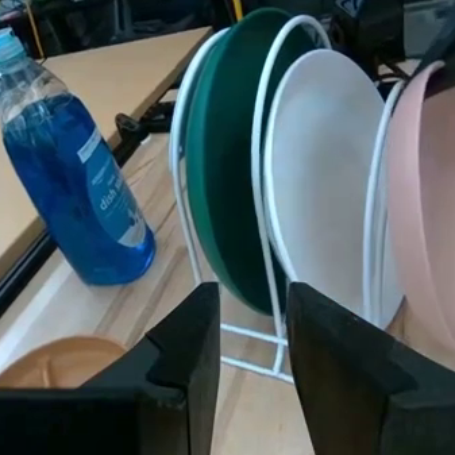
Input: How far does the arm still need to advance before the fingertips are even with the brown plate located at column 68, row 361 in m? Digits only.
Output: 0.268
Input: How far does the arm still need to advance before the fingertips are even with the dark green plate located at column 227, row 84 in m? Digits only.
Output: 0.207
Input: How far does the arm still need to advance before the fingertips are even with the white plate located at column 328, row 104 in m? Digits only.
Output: 0.250
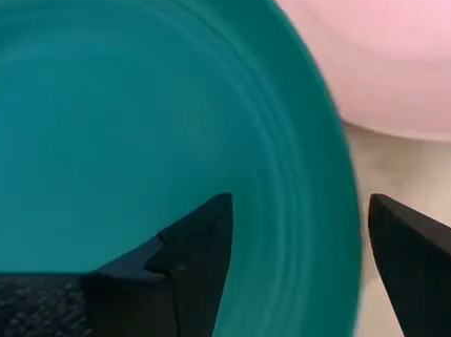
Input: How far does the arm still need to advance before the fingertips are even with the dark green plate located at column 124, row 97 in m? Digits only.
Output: 0.041
